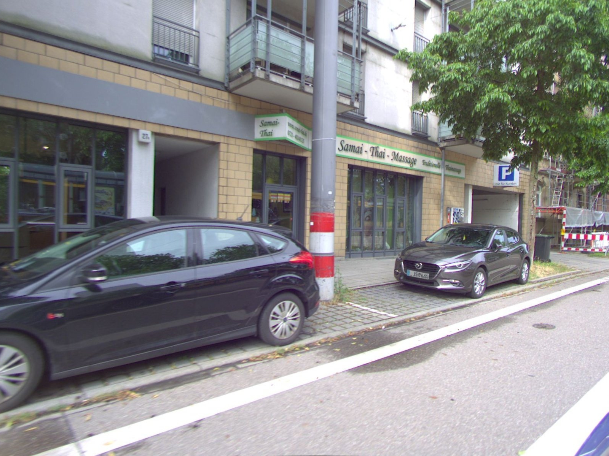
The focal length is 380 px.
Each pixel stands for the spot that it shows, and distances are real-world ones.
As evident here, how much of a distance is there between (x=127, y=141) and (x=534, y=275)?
1076 cm

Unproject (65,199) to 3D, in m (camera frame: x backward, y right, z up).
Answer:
(-7.55, -4.65, 0.54)

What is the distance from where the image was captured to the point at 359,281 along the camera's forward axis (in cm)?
861

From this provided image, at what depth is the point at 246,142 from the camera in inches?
375

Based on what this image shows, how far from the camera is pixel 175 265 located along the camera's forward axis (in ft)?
12.3

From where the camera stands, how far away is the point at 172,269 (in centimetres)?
370

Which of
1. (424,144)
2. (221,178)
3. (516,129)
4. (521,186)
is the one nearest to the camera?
(221,178)

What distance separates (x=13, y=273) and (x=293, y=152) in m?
7.82

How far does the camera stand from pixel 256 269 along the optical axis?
14.0ft

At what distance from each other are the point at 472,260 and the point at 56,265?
671 centimetres

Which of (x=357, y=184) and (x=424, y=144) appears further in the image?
(x=424, y=144)

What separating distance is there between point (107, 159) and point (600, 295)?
10.9 m

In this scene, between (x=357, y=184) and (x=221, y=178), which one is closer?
(x=221, y=178)

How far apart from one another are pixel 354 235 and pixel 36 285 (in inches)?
429

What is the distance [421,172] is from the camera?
556 inches

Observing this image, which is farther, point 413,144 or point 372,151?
point 413,144

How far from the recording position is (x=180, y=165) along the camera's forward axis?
36.8 ft

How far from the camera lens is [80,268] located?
3.31 m

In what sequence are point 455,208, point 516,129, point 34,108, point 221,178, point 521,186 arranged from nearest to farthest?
point 34,108
point 221,178
point 516,129
point 455,208
point 521,186

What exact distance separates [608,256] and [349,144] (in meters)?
14.9

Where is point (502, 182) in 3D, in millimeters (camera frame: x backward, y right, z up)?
(-17723, 9491, 2098)

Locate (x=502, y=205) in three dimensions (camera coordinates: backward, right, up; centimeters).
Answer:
(-2131, 1145, 124)

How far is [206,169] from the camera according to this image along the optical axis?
9789 mm
